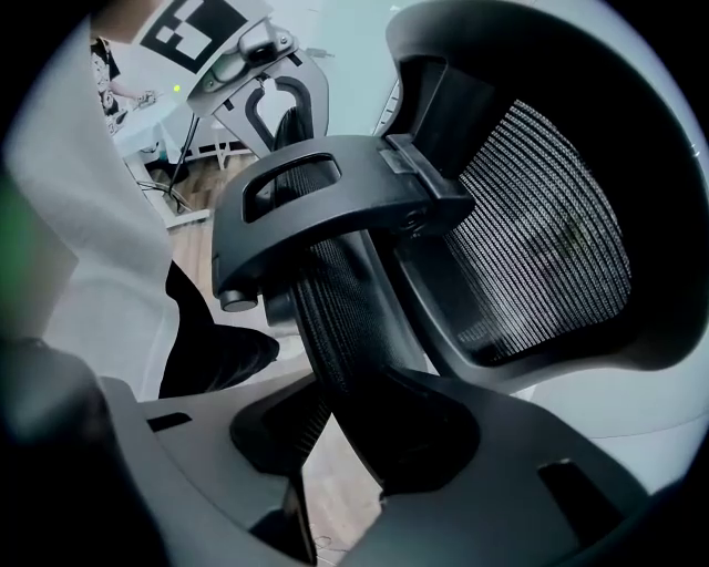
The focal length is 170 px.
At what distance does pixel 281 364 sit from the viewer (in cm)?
74.6
